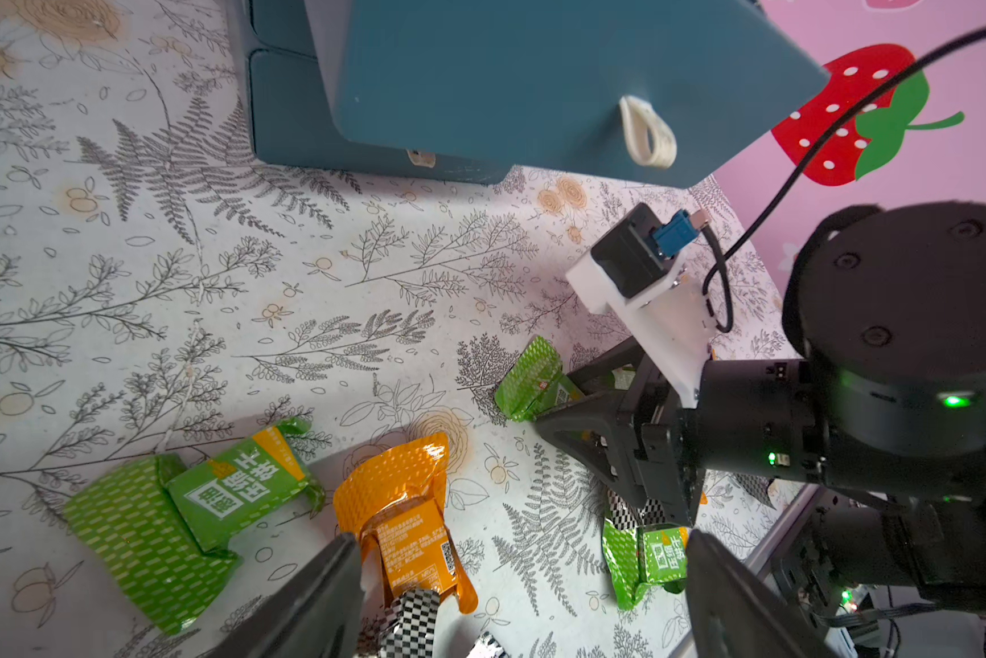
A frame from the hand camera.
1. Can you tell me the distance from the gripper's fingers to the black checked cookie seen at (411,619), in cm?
11.4
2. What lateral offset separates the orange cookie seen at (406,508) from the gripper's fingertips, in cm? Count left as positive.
6.2
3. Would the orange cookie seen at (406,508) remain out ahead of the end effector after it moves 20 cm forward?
no
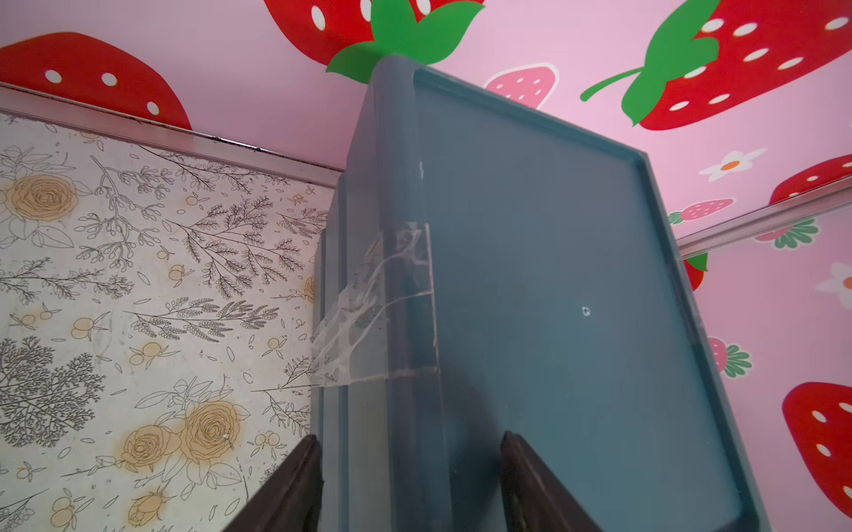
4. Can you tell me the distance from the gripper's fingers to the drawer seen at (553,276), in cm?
9.1
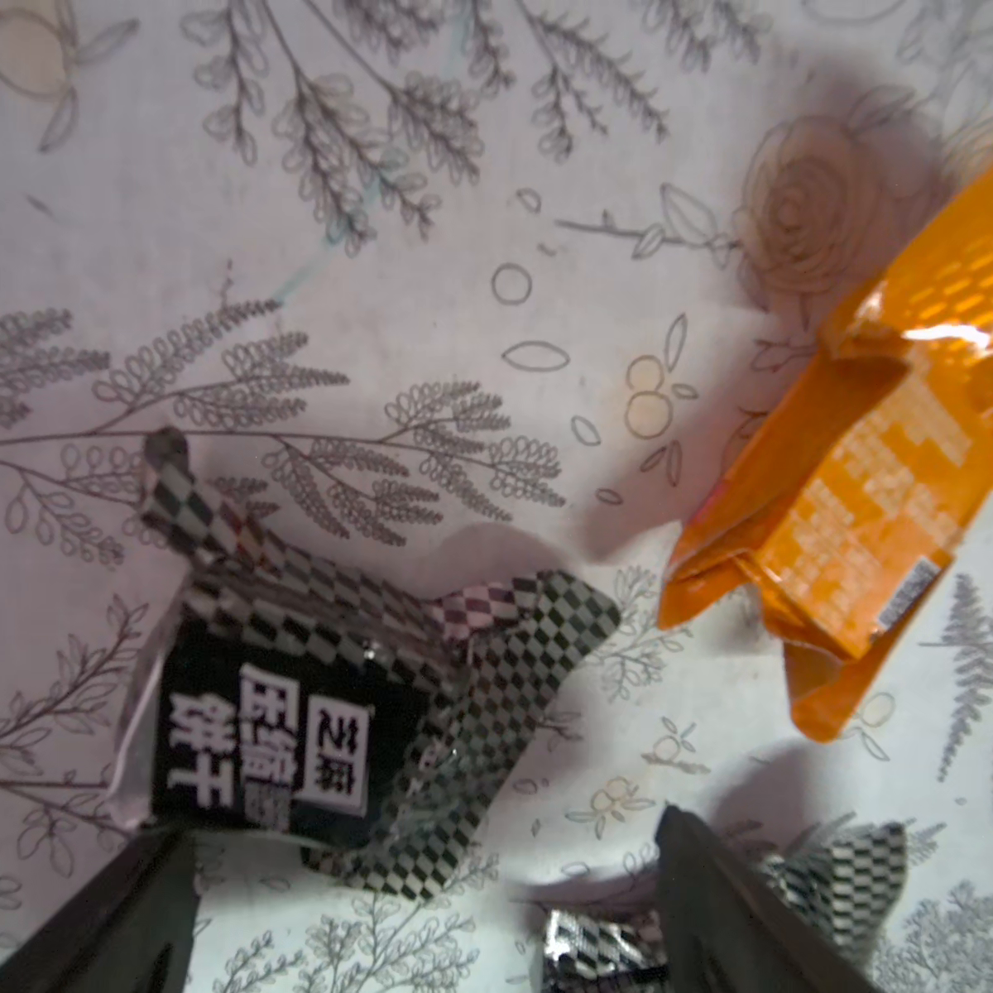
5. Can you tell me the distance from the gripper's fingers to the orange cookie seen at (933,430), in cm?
10.0
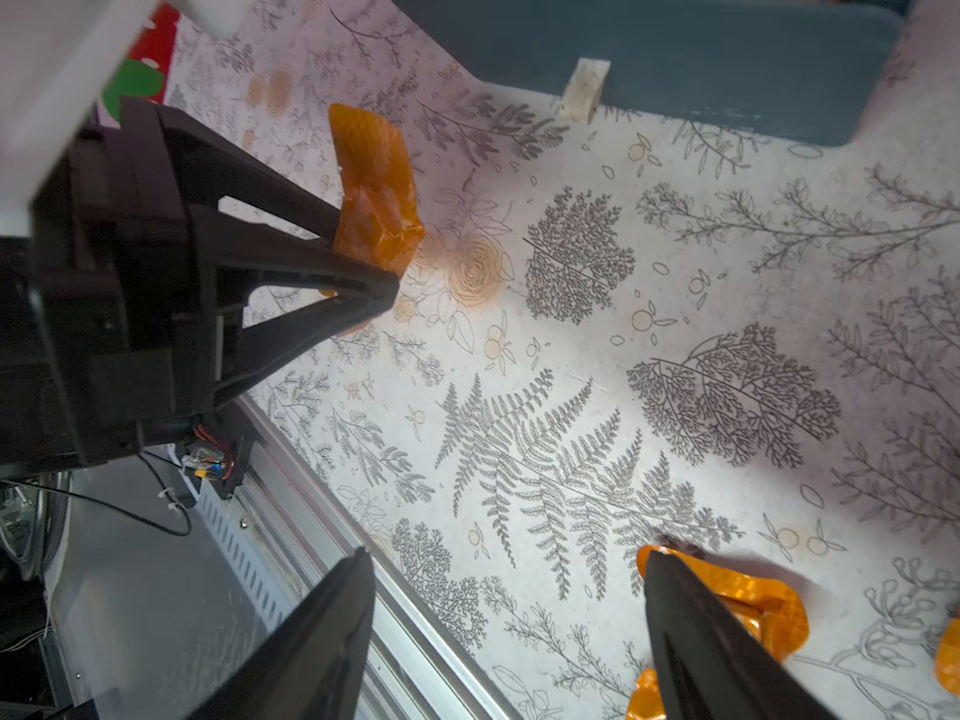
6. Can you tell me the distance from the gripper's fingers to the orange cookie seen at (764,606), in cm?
11.5
